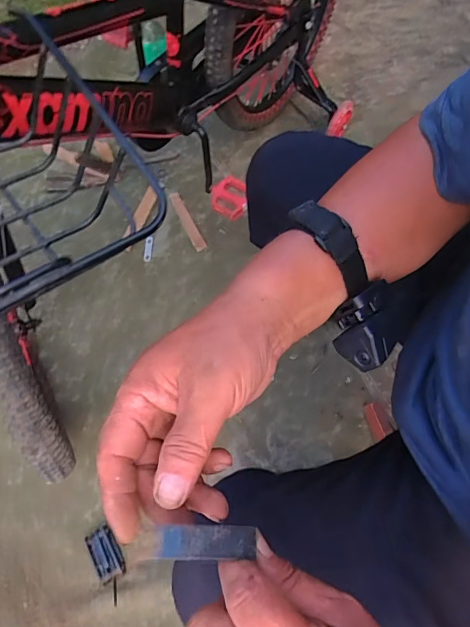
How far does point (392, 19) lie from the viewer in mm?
1131

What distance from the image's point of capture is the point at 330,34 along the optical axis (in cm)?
112.5

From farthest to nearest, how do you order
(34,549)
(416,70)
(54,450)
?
(416,70), (34,549), (54,450)

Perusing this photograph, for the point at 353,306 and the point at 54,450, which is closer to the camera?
the point at 353,306

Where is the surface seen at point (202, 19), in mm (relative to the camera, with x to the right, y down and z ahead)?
(-56, -508, 741)

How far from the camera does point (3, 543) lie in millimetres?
840

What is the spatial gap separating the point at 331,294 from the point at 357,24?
116.6 centimetres

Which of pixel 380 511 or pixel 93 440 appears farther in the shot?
pixel 93 440

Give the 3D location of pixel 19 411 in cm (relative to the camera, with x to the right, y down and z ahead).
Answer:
(-25.7, 11.6, 53.1)

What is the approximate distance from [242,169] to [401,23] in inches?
23.13

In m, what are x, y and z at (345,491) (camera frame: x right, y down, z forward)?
(0.099, 0.158, 0.385)

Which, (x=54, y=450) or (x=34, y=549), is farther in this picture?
(x=34, y=549)

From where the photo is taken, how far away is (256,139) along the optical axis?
112.5 centimetres

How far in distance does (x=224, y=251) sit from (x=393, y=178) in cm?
71.4

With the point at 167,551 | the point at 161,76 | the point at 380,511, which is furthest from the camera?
the point at 161,76

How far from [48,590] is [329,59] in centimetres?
132.5

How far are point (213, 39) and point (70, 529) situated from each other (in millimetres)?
934

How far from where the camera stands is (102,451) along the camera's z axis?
0.783ft

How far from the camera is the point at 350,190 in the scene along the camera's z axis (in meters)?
0.304

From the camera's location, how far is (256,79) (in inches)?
35.76

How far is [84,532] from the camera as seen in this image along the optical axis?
818mm

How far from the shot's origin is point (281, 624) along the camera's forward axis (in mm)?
197

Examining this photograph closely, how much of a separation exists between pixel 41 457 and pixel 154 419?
404 millimetres
